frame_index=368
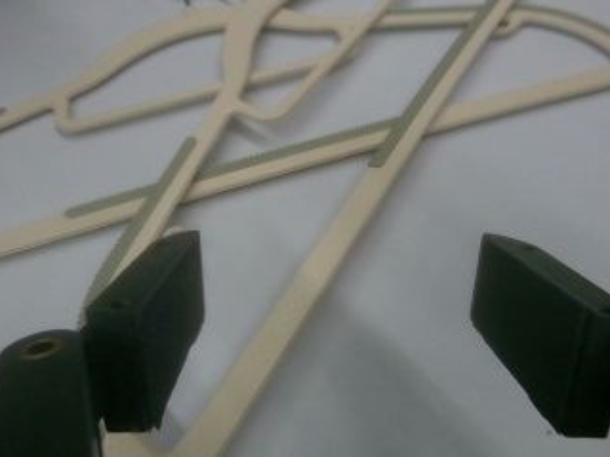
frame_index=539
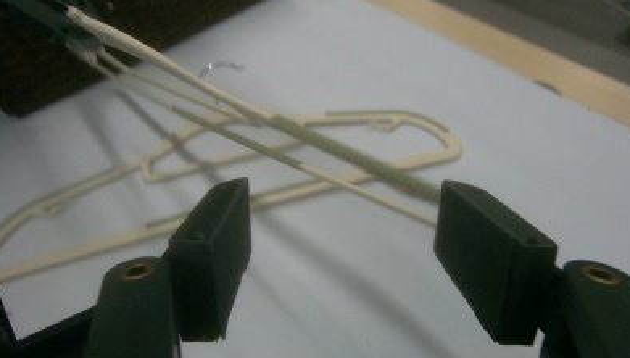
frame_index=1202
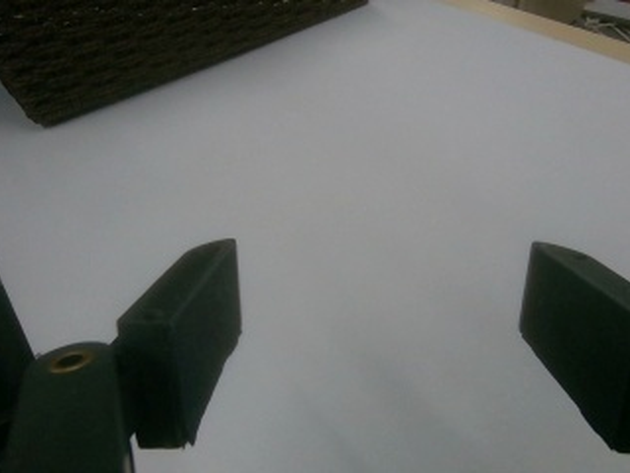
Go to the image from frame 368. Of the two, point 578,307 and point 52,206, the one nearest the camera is point 578,307.
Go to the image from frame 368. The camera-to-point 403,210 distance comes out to 17.2 centimeters.
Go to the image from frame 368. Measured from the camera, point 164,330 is 7.5 centimeters away.
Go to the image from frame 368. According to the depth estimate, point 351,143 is 18.6 centimeters from the camera.
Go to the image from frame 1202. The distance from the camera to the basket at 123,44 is 35.6 centimeters.
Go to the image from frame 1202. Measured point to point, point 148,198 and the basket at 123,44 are 15.1 centimeters apart.
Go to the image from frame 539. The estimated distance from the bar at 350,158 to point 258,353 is 17.3 centimeters.
